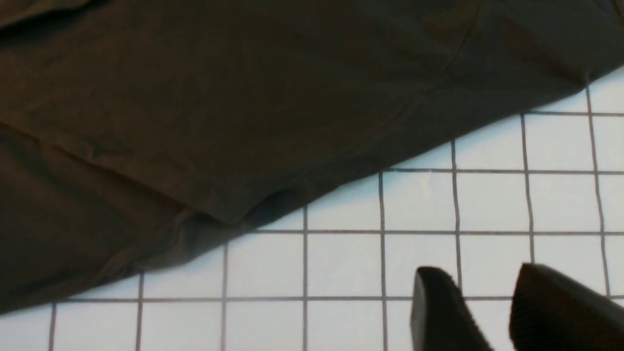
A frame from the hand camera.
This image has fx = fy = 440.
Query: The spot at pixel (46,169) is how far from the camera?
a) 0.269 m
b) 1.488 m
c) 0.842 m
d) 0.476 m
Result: a) 0.269 m
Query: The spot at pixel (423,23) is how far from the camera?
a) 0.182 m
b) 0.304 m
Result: b) 0.304 m
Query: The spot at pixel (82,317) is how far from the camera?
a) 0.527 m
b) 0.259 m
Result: b) 0.259 m
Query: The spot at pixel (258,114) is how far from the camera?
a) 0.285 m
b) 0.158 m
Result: a) 0.285 m
